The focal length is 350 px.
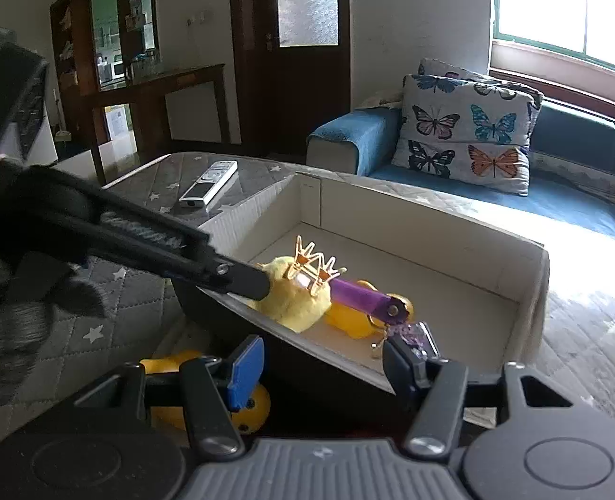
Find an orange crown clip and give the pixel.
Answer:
(316, 262)

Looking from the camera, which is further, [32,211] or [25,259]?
[25,259]

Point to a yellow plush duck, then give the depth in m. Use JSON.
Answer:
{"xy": [292, 297], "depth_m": 0.225}

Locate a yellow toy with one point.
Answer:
(252, 406)

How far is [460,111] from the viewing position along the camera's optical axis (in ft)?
4.407

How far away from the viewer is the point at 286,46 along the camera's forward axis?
2.174 meters

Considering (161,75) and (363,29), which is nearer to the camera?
(363,29)

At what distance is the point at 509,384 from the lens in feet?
0.234

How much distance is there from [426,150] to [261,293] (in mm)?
1410

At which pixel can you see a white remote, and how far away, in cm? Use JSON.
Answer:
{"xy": [209, 183], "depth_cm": 54.3}

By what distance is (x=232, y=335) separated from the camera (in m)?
0.262

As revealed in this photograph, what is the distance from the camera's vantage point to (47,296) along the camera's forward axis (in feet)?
0.456

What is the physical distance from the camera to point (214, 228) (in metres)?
0.324

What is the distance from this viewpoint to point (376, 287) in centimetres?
33.3

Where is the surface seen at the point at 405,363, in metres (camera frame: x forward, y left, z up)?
(0.101, -0.030, -0.035)

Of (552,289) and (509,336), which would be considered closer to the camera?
(509,336)

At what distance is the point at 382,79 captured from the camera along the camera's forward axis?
5.864 feet

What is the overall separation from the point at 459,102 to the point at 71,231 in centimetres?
157.4

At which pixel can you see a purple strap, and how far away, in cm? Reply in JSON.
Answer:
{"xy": [361, 297], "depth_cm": 24.9}

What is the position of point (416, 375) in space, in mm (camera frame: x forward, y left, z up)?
(92, -31, -36)

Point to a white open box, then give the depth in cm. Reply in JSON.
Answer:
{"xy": [488, 233], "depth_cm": 28.7}

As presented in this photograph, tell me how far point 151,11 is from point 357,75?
1896 mm

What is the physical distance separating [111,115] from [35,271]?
4.515m
